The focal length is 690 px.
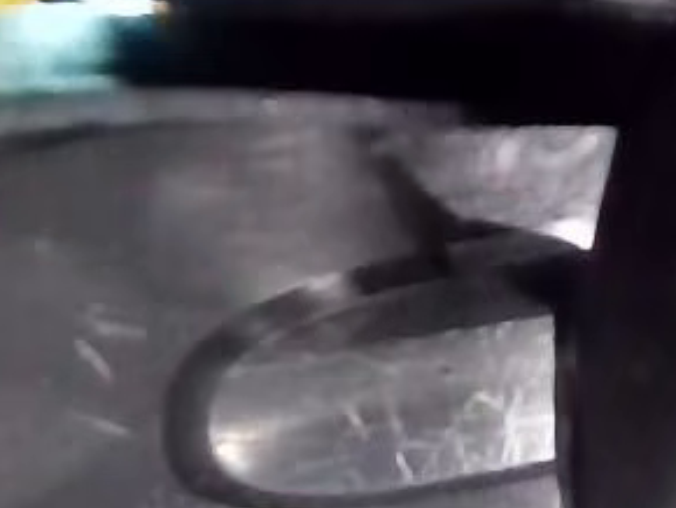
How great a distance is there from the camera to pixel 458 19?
2.30 inches

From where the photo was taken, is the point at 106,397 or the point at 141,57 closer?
the point at 141,57

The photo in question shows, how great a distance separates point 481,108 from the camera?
0.07 meters

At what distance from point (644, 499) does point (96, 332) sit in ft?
0.23

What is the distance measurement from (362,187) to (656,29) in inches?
1.69

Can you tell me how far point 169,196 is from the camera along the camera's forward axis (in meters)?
0.09

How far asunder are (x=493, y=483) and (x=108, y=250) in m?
0.07

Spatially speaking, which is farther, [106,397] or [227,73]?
[106,397]

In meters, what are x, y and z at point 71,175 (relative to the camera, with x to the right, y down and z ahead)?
(-0.030, -0.009, 0.086)

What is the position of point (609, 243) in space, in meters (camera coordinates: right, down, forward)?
(0.026, -0.001, 0.064)

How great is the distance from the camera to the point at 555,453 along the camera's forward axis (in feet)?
0.33

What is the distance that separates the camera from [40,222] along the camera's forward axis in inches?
3.54

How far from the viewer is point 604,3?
0.170 feet

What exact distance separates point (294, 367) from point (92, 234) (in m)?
0.03

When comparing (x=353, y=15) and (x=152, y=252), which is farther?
(x=152, y=252)

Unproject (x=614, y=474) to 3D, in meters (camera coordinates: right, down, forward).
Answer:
(0.028, 0.022, 0.069)

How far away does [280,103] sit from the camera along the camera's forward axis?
6.9 cm

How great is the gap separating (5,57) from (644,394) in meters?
0.07

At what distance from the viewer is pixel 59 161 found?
0.09 metres

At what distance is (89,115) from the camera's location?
0.07 m
